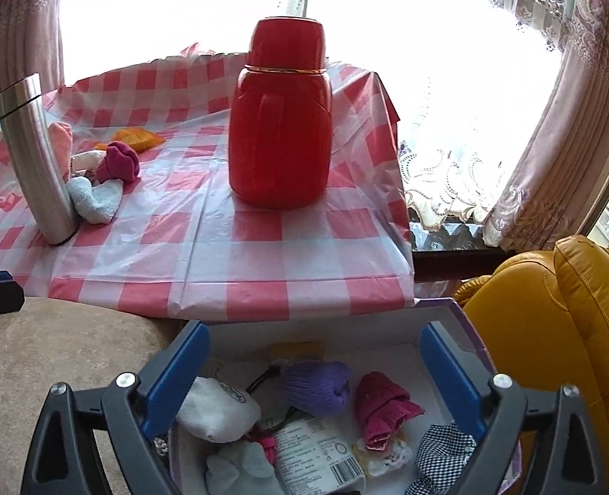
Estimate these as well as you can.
**Question:** closer to camera: the spot at x=463, y=252 or the spot at x=373, y=111?
**Answer:** The spot at x=373, y=111.

**Question:** Find a checked cloth. Give the pixel, then the depth in centimeters.
**Answer:** x=439, y=466, 18.9 cm

**Question:** Find a dark pink knitted roll. Give the pixel, then the depth in centimeters.
**Answer:** x=383, y=409, 26.2 cm

